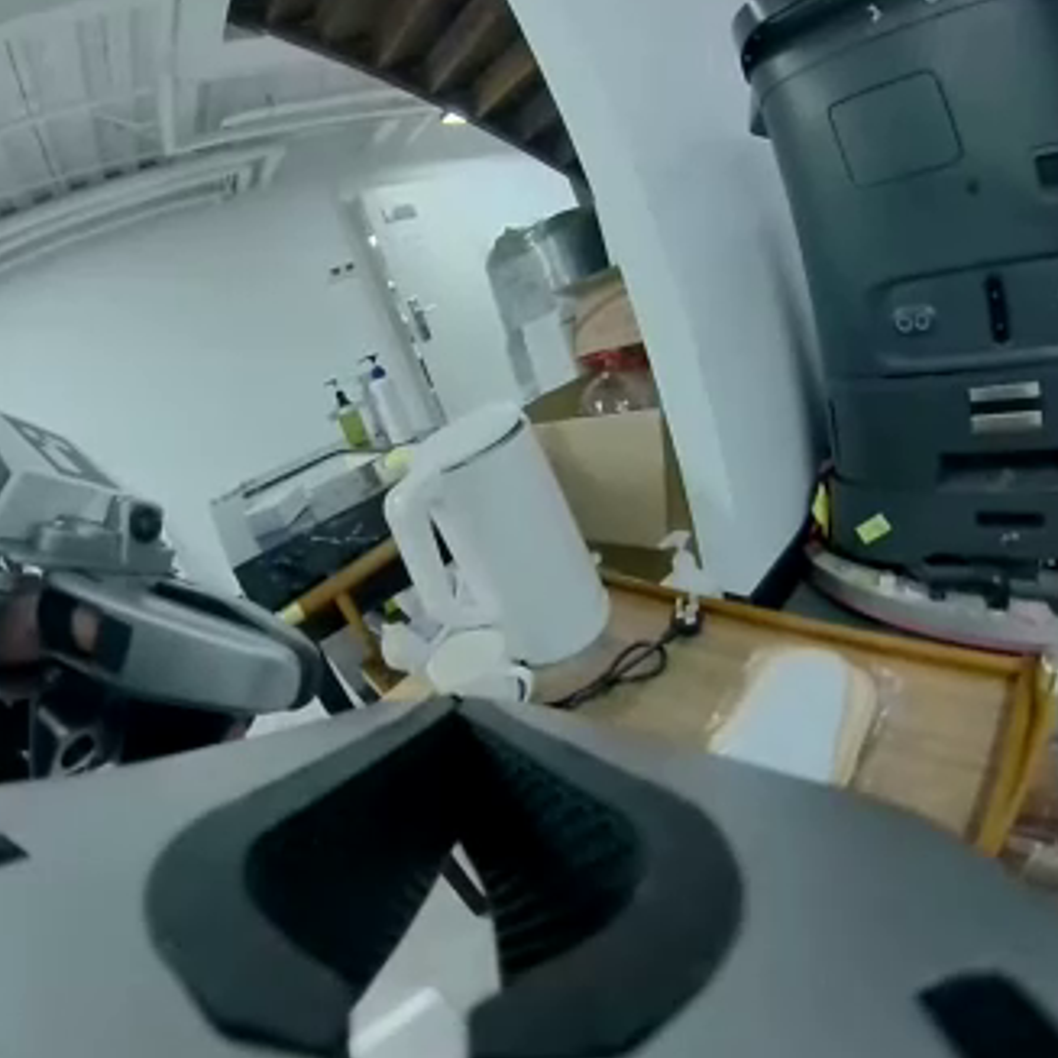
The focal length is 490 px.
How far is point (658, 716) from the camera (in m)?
0.39
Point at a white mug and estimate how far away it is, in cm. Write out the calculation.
Position in the image: (467, 668)
Edges: (429, 657), (526, 667)
Size in pixels = sqrt((526 - 429)**2 + (667 - 657)**2) = 98 px
Actual size ~ 9.5 cm
Distance = focal length * actual size / size in pixels = 490 * 9.5 / 98 = 47.5 cm
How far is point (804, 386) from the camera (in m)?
0.93
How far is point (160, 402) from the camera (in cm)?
264.5
